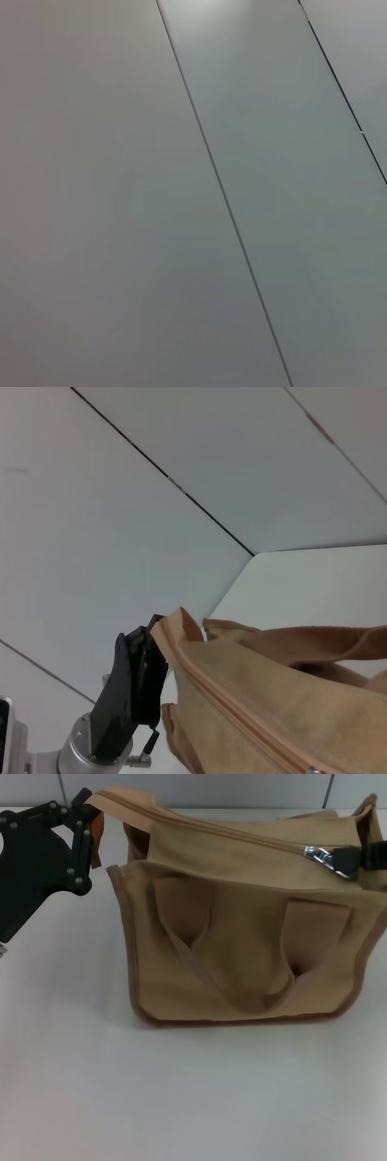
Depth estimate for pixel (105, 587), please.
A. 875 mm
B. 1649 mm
A
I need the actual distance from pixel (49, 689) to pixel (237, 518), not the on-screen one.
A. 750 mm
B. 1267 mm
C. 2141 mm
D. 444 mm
D
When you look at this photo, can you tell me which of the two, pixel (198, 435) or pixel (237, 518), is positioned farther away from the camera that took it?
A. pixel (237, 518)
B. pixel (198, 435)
A
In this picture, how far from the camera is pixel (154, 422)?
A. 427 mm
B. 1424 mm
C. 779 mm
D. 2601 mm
C
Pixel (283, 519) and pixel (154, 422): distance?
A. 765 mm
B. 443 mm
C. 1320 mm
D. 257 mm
D
